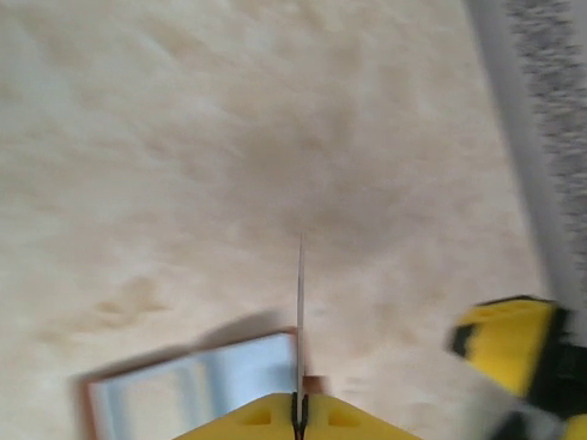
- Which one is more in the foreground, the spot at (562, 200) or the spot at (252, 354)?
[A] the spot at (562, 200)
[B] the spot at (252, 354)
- B
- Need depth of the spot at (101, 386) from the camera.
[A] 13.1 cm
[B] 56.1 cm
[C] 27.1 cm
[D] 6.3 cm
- C
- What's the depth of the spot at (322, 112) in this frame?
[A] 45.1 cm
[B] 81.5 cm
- A
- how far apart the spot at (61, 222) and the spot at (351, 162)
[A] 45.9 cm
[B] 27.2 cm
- B
